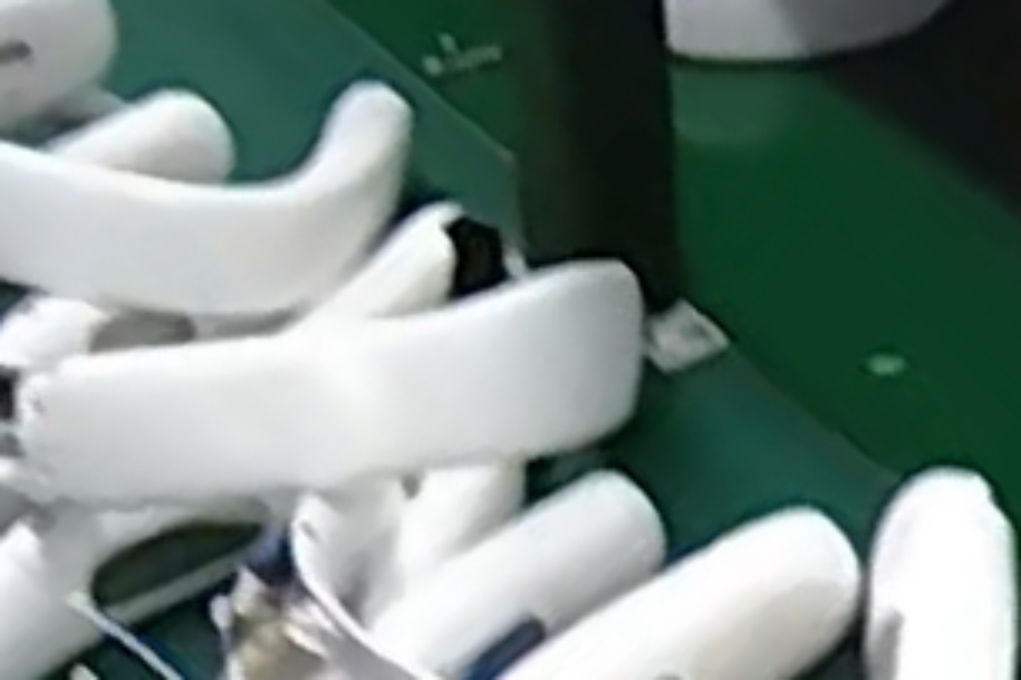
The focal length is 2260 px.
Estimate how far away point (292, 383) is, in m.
0.615
